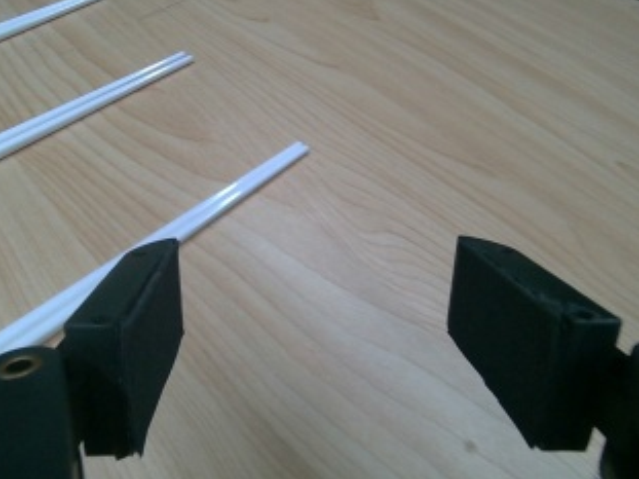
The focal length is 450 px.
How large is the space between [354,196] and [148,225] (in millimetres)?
99

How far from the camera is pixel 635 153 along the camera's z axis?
0.264m

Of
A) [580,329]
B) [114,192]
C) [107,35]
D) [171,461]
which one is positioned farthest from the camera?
[107,35]

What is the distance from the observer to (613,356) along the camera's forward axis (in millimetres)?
70

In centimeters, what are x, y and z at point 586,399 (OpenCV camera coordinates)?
(4.0, 2.4, 7.2)

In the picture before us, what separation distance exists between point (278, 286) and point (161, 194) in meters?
0.074

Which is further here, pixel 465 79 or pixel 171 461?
pixel 465 79

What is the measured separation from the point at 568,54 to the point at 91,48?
310mm

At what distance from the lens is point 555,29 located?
32.8 cm

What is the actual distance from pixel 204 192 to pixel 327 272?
7.2 cm

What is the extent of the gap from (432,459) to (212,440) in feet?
0.254

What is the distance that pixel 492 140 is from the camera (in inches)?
10.10

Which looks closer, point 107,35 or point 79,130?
point 79,130

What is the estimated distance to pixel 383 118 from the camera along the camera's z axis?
0.256 metres

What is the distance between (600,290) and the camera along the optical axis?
0.210 metres

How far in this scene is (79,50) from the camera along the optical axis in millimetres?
259

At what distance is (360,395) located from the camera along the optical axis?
0.170 m

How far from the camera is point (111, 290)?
0.071 m

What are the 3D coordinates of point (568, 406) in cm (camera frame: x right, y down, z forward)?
(3.8, 2.6, 7.2)

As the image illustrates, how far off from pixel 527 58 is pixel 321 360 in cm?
25.0

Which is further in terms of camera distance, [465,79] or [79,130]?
[465,79]

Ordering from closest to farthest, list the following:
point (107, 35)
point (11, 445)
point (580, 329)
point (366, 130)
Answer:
1. point (11, 445)
2. point (580, 329)
3. point (366, 130)
4. point (107, 35)

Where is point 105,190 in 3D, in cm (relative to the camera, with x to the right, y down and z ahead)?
(-10.3, -2.4, 20.6)
